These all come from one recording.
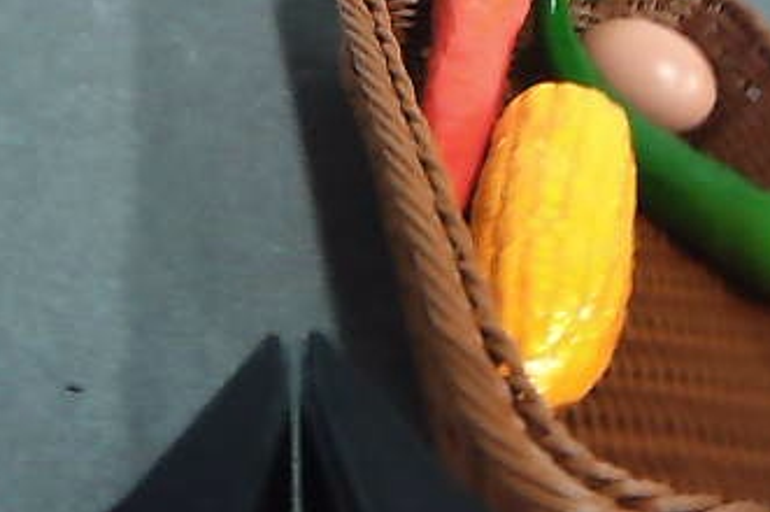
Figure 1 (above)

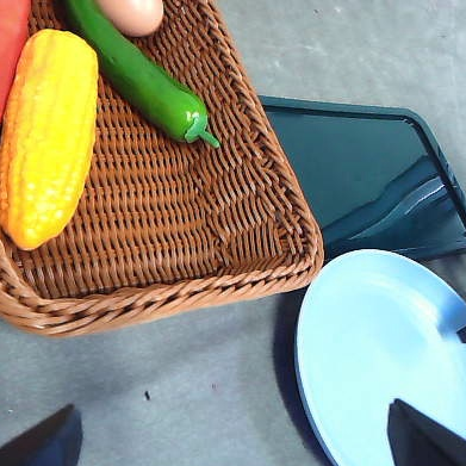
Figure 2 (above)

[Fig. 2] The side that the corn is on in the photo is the left.
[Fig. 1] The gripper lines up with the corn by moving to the right.
